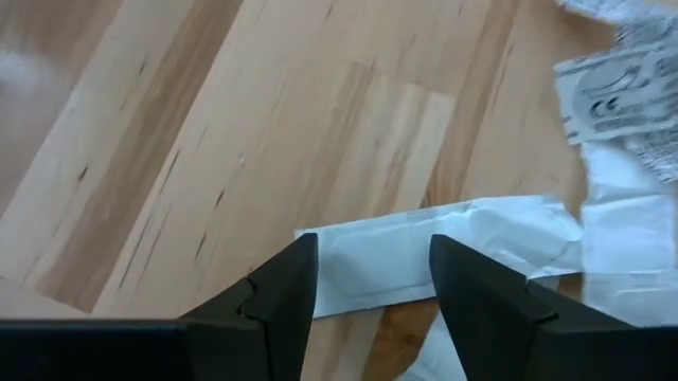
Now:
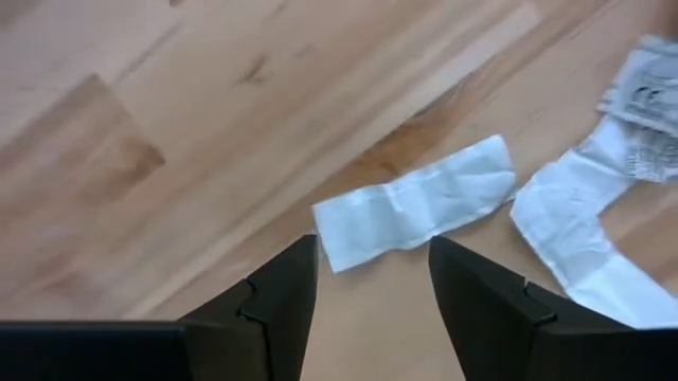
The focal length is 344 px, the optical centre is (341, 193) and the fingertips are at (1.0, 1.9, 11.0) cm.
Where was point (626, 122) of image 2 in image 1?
[609, 140]
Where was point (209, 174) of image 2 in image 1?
out of view
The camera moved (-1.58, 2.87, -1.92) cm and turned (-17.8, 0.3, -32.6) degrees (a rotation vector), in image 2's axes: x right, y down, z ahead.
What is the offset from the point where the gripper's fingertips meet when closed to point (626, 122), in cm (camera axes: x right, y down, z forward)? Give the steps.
In image 1: (609, 140)
Lens distortion: small
With the camera's turn undone = (609, 140) rotated by (17.8, -0.3, 32.6) degrees = (629, 193)
Parallax in y = 193 − 122 = 71 px
Pixels from centre = 193 − 193 = 0 px
Depth = (focal length × move down − pixels from centre × move ahead) / parallax = (344 × 2.87 − 0 × (-1.92)) / 71 = (987.28 − 0) / 71 = 987.28 / 71 = 13.9 cm
Right of the camera ≈ 11.7 cm
Down from the camera ≈ -2.9 cm
Offset = (right, down, depth) − fingertips = (11.7, -2.9, 13.9) − (1.0, 1.9, 11.0) = (10.7, -4.8, 2.9) cm
Between the fingers? no
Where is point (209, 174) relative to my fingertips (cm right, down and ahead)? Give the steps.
In image 1: out of view, so can't triangulate
Depth ≈ 14.0 cm
Right of the camera = (x − centre x) × depth / focal length = (209 − 341) × 14.0 / 344 = -5.4 cm
Down from the camera = (y − centre y) × depth / focal length = (174 − 193) × 14.0 / 344 = -0.8 cm
Offset = (right, down, depth) − fingertips = (-5.4, -0.8, 14.0) − (1.0, 1.9, 11.0) = (-6.4, -2.7, 3.0) cm
Between the fingers? no
